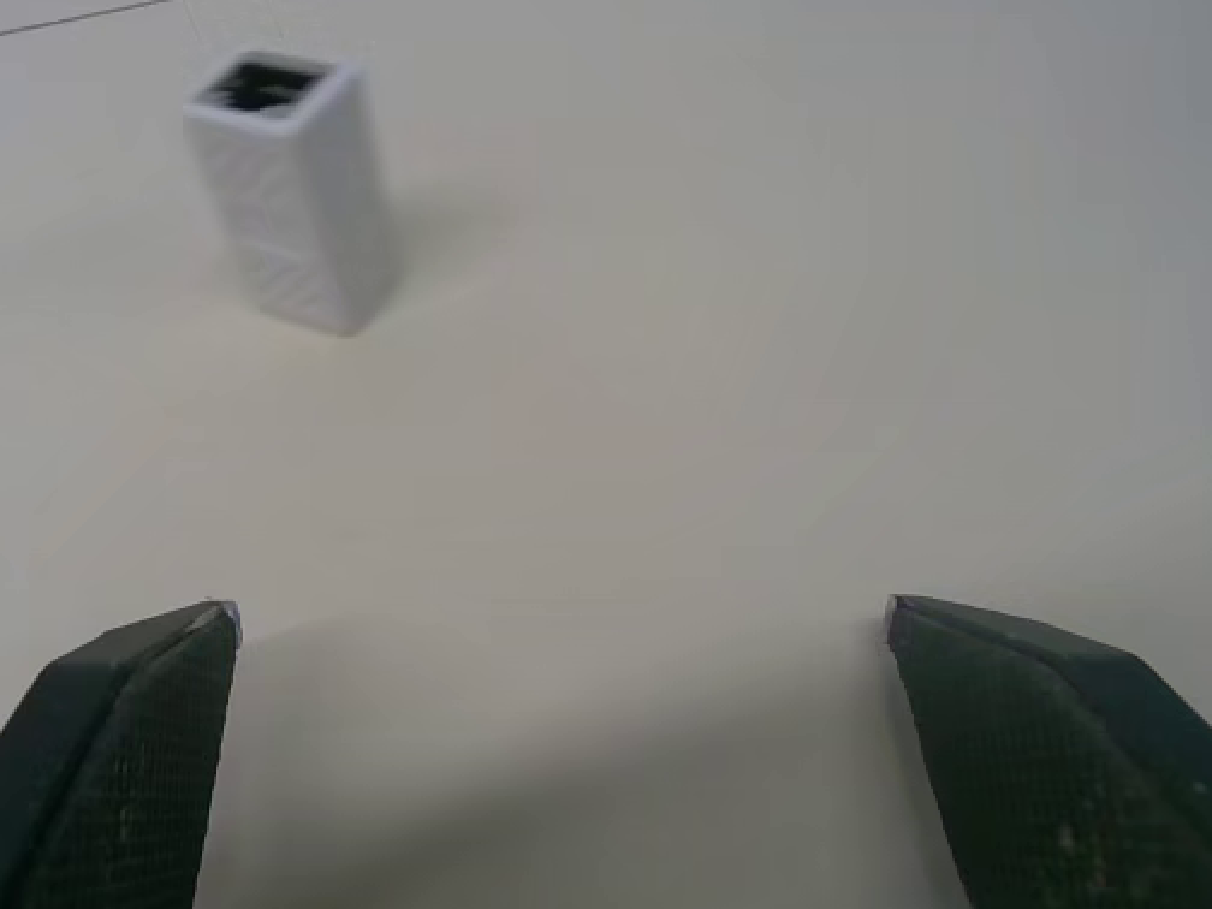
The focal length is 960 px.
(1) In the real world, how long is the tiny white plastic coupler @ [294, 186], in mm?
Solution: 35
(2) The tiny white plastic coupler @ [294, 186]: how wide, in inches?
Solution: 0.9
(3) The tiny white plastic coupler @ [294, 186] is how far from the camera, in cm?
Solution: 11.5
